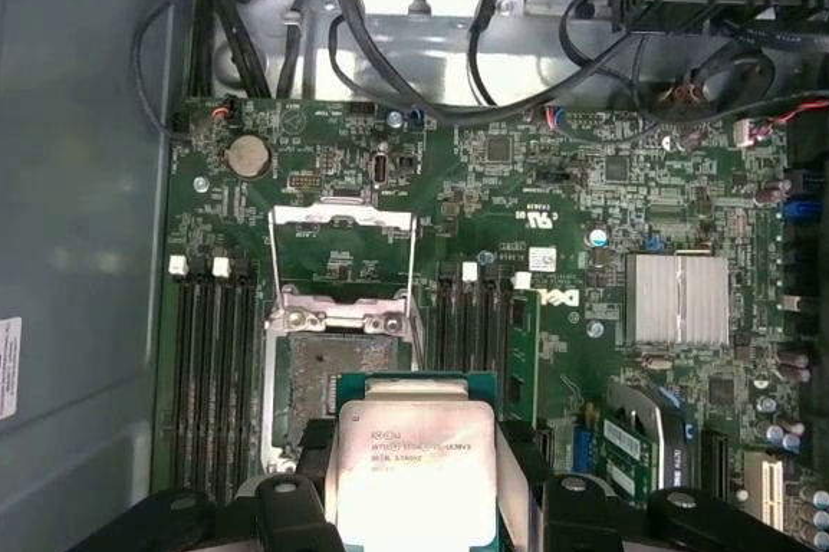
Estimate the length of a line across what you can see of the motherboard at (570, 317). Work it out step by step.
Real size: about 30.9 cm
Endpoints: (162, 290), (802, 333)
Apparent size = sqrt((802 - 162)^2 + (333 - 290)^2) = 641 px
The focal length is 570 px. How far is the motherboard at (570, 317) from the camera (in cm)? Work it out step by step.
Distance = focal length * real size / apparent size = 570 * 30.9 / 641 = 27.5 cm
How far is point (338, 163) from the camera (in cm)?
28.2
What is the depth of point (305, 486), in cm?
10.9
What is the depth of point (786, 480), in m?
0.27
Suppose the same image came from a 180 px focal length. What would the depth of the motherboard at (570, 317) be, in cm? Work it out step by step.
Distance = focal length * real size / apparent size = 180 * 30.9 / 641 = 8.7 cm
